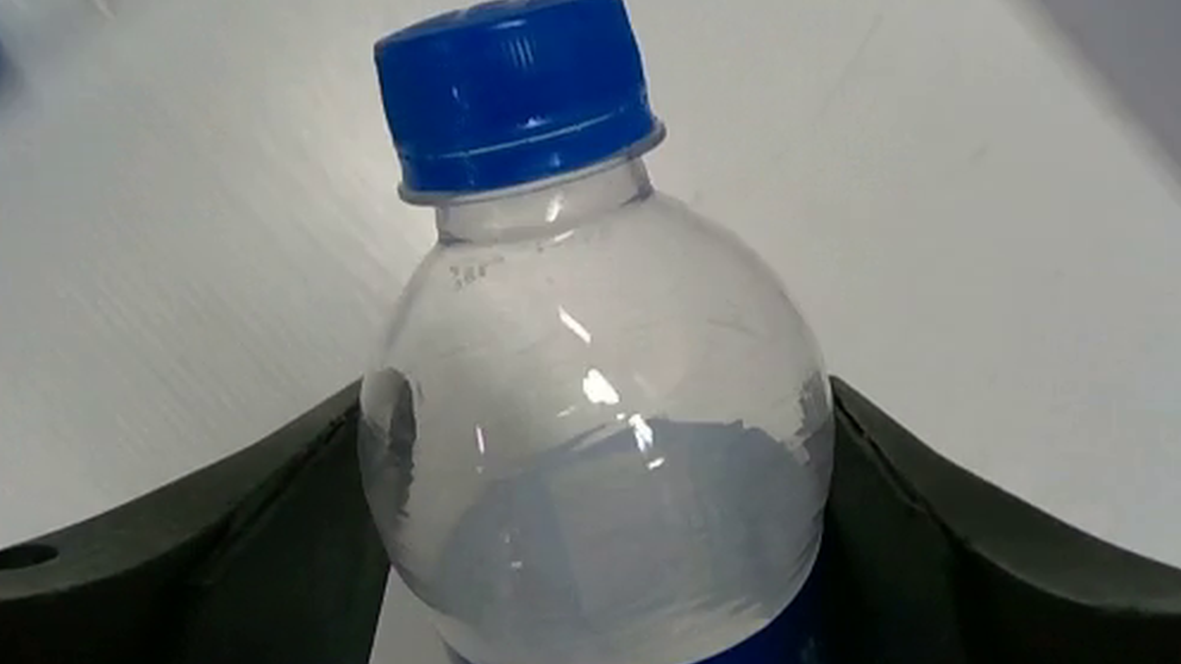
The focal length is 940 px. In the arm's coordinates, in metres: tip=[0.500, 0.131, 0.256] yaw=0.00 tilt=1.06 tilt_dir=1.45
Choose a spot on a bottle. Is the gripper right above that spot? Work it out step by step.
Bottle: pixel (598, 429)
Where the gripper would land: (611, 393)
Error right in the image ≈ -0.009 m
Error up in the image ≈ -0.007 m
Image right, in the arm's axes = (cos(yaw), sin(yaw)) = (cos(0.00), sin(0.00)) = (1.000, 0.000)
Image up, in the arm's axes = (-sin(yaw), cos(yaw)) = (0.000, 1.000)
Move = error right · image right + error up · image up = -0.009 · (1.000, 0.000) + (-0.007) · (0.000, 1.000) = (-0.009, -0.007) m
Target = tip + move = (0.500, 0.131) + (-0.009, -0.007) = (0.491, 0.124) m
Length of the move = √((-0.009)² + (-0.007)²) = 0.011 m
Lined up (within 0.02 m)? 0.011 < 0.02, so yes
